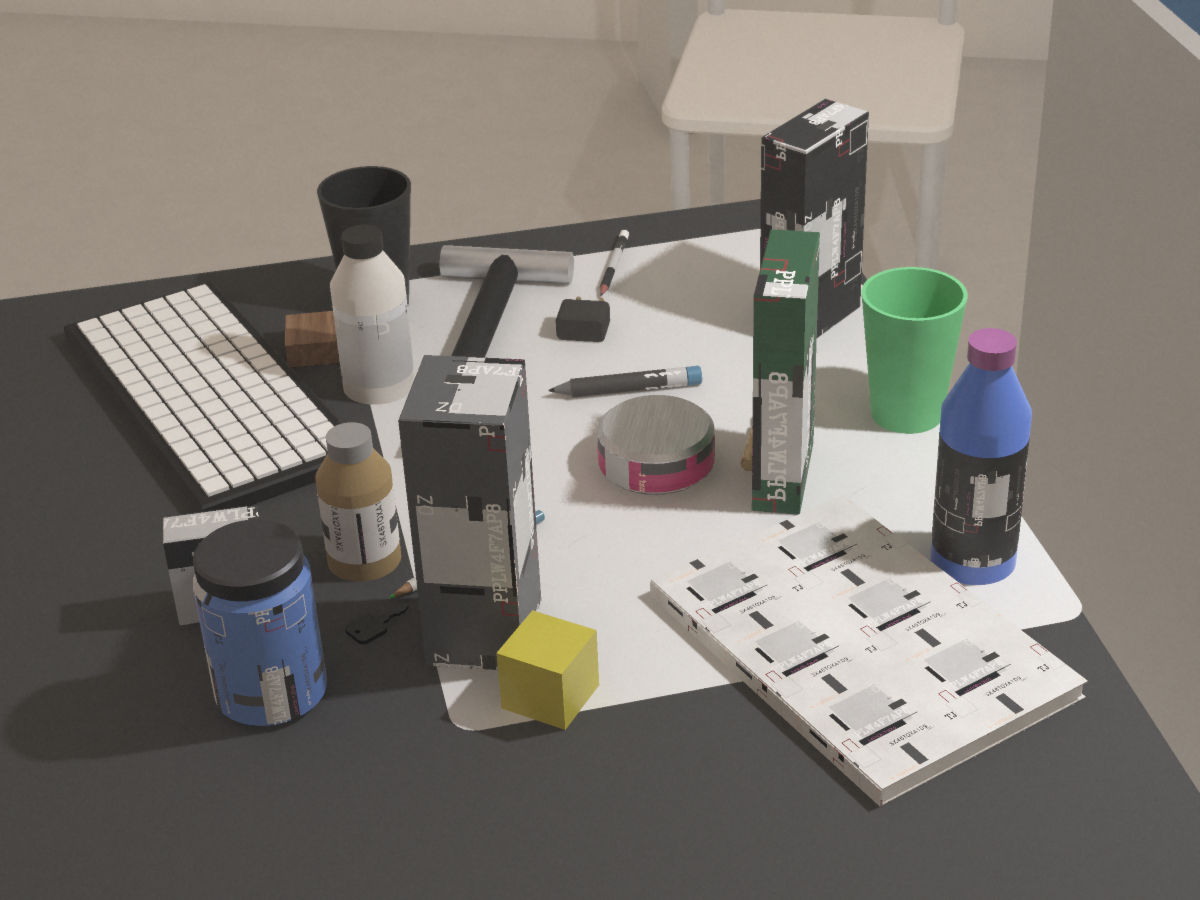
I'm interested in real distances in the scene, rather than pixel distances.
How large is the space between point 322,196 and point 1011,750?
2.389ft

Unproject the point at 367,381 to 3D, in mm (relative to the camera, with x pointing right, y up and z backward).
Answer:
(-178, 52, -1524)

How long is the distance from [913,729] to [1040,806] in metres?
0.087

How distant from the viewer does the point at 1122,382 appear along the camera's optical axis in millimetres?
1728

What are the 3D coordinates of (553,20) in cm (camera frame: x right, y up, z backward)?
(-10.2, 94.5, -438.4)

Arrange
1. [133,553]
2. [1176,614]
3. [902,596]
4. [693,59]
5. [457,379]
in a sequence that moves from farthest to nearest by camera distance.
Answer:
[693,59], [1176,614], [133,553], [902,596], [457,379]

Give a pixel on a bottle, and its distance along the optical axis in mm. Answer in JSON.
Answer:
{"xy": [981, 465], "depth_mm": 1274}

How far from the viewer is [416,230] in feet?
12.136

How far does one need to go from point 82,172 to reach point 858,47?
162.9 cm

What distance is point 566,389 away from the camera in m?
1.526

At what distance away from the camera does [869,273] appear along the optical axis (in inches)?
138.14

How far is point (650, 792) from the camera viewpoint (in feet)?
3.878

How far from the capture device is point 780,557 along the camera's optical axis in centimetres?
133.9

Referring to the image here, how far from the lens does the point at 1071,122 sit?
1.753m

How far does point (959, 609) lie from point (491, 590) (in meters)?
0.304

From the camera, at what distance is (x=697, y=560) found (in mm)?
1339

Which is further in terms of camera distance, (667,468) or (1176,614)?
(1176,614)

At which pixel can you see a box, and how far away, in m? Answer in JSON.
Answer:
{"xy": [470, 505], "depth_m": 1.202}

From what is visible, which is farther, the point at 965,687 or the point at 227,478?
the point at 227,478
